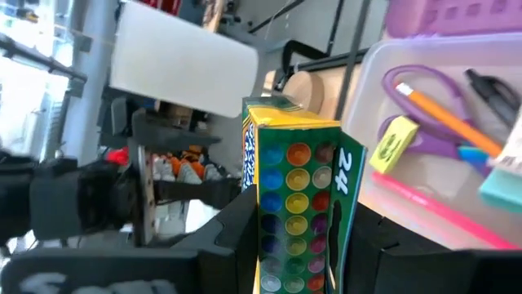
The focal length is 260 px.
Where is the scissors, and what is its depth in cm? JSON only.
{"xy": [437, 141], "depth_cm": 19.4}
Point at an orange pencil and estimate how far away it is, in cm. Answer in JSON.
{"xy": [426, 104], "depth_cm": 19.8}
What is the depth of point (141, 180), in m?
0.249
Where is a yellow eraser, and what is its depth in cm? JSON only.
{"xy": [401, 131], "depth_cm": 21.5}
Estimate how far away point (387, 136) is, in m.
0.225
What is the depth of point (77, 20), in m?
4.097
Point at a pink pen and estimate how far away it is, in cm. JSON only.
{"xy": [413, 195], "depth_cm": 20.5}
